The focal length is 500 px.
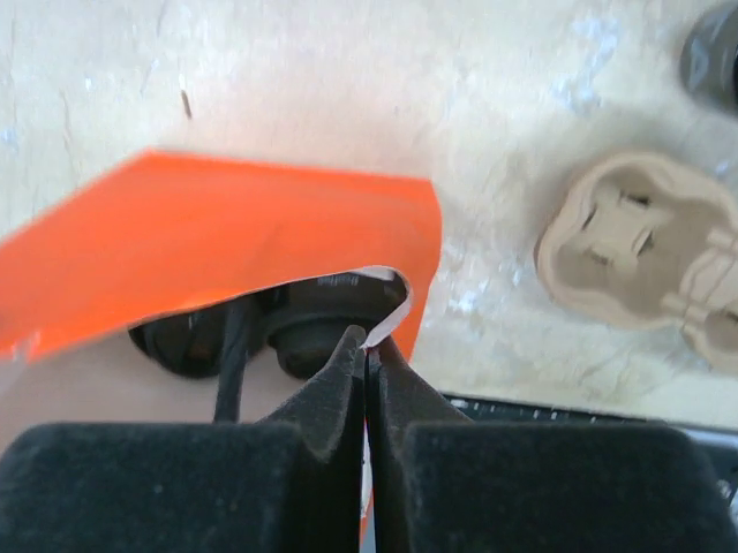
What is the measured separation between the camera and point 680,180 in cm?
28.6

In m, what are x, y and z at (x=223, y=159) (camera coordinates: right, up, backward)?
(-0.108, 0.086, -0.371)

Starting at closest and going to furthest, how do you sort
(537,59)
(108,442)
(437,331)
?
(108,442)
(537,59)
(437,331)

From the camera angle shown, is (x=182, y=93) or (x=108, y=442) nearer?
(x=108, y=442)

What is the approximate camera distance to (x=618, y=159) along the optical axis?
28.7 cm

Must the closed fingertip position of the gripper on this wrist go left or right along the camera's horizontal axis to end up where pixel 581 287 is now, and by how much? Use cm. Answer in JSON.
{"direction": "right", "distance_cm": 13.7}

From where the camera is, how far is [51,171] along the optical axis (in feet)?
1.284

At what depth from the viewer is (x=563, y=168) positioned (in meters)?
0.348

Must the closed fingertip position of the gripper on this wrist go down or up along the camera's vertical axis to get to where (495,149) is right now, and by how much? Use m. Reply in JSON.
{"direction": "up", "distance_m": 0.106}

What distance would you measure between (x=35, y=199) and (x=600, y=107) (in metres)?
0.431

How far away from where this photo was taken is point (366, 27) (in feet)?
1.076

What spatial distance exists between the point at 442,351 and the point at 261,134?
0.725 feet

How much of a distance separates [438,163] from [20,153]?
0.323 meters

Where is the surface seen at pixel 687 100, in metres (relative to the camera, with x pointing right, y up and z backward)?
(0.207, 0.114, -0.323)

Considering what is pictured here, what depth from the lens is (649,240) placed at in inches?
13.24

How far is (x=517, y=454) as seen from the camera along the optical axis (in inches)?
1.28

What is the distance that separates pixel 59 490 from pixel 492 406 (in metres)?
0.427

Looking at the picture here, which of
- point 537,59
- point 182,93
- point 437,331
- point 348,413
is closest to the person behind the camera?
point 348,413

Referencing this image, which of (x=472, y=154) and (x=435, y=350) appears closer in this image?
(x=472, y=154)

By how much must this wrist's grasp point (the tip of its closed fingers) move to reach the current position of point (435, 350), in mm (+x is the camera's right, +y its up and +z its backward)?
(55, -44, -264)

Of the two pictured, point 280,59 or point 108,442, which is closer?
point 108,442

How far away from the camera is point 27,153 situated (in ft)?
1.274

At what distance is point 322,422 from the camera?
7.8 centimetres

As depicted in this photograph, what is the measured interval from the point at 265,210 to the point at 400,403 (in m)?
0.269

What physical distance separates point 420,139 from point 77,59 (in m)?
0.250

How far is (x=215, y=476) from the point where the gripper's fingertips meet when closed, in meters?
0.118

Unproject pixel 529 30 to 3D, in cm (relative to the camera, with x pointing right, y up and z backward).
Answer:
(10.2, 15.6, -31.8)
